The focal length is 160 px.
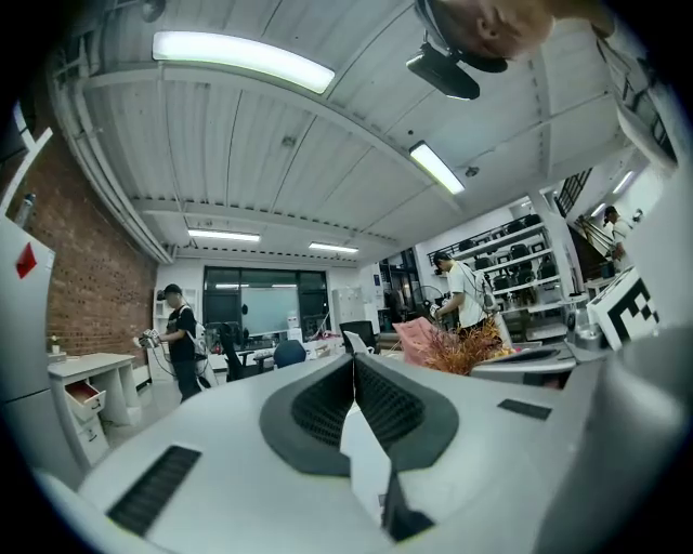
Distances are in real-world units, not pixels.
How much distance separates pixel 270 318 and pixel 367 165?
408.1 cm

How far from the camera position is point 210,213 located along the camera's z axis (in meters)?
1.914

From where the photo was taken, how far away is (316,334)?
4580mm

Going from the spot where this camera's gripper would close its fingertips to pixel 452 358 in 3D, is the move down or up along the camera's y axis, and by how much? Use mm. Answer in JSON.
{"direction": "down", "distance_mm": 162}

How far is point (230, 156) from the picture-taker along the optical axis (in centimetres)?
134.1

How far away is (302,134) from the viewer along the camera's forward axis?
4.425 feet

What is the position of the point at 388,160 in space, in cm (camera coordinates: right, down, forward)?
(48.2, -147.6, 183.7)

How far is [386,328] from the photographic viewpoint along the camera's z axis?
18.016 ft

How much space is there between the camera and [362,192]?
2.394 meters

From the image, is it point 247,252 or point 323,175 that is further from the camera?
point 247,252

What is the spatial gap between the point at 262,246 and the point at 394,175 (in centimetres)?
322.5

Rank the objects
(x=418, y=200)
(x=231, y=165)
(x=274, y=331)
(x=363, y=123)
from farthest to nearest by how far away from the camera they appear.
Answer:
(x=274, y=331) → (x=418, y=200) → (x=231, y=165) → (x=363, y=123)

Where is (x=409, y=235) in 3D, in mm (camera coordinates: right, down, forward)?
(1585, -1066, 4197)

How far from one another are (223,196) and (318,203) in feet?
4.792

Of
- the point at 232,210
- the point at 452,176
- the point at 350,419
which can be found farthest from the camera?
the point at 232,210

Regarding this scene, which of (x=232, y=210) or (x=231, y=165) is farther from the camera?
(x=232, y=210)

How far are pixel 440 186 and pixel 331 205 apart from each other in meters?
1.755

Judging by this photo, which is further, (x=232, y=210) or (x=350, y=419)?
(x=232, y=210)

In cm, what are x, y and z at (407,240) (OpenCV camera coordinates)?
(161.8, -97.5, 447.3)

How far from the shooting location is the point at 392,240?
435.9cm

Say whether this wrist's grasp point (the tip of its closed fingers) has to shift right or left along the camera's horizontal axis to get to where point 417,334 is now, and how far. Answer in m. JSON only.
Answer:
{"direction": "right", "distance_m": 0.994}

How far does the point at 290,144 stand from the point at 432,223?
3408mm

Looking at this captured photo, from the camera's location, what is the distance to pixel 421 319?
2.390m

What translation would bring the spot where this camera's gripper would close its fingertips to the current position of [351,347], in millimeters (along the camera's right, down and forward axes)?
(1, 974, 2077)

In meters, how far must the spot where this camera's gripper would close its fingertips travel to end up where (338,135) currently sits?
2.029

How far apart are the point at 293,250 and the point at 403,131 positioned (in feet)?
11.703

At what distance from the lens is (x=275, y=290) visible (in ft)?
13.849
